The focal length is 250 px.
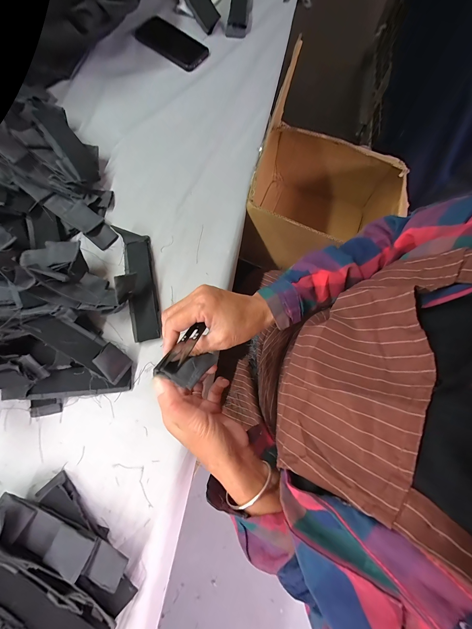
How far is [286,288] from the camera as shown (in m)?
0.29

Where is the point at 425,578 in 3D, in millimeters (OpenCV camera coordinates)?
(98, 137, 129)

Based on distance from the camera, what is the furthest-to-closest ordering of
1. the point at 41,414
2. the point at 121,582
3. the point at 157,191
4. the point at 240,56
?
the point at 240,56 > the point at 157,191 > the point at 41,414 > the point at 121,582

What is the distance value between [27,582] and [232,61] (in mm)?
959

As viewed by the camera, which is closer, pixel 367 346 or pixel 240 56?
pixel 367 346

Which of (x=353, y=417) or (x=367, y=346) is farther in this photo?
(x=367, y=346)

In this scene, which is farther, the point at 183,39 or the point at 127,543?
the point at 183,39

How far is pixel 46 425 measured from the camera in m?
0.40

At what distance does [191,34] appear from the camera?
57.3cm

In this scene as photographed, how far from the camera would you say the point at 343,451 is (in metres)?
0.19

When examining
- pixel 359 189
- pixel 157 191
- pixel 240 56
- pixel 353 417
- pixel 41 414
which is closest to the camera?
pixel 353 417

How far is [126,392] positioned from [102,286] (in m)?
0.18

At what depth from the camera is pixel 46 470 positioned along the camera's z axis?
0.39 meters

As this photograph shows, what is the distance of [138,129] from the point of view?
526 mm

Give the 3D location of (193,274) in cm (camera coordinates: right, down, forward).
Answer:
(-7.7, -7.4, 45.5)

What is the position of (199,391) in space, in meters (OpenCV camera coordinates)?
(-0.045, 0.096, 0.313)

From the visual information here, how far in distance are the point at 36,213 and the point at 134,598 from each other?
2.065ft

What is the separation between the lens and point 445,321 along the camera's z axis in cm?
18.1

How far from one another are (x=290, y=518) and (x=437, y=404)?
153 millimetres

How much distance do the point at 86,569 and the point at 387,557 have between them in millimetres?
400

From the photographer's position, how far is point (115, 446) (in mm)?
396

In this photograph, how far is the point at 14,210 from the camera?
1.397ft

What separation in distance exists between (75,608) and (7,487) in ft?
0.63
